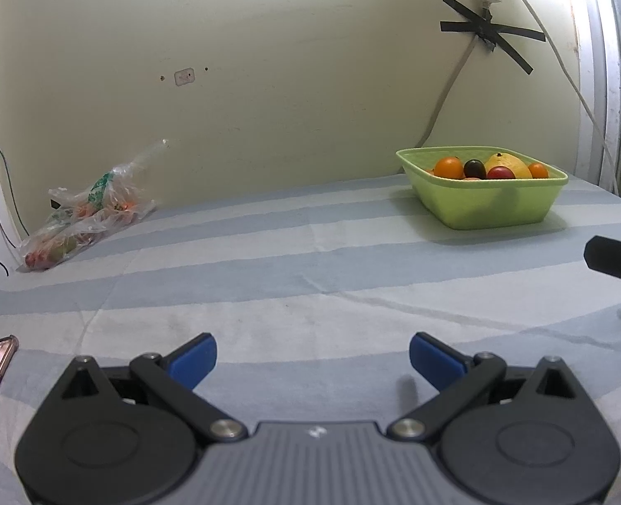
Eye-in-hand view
further back: the spot at (x=485, y=176) or the spot at (x=351, y=44) = spot at (x=351, y=44)
range to the spot at (x=187, y=322) (centimetres) = 21.3
the spot at (x=269, y=138) or the spot at (x=419, y=273) in front = spot at (x=419, y=273)
spatial distance the spot at (x=485, y=176) to the spot at (x=60, y=323) (centimetres) = 45.6
the spot at (x=60, y=323) distance from viewpoint (centimetres) = 23.2
estimated depth of the spot at (x=304, y=276) (centimetres) = 24.4
the spot at (x=187, y=322) ↔ the spot at (x=304, y=276) distance (centimetres) = 9.8
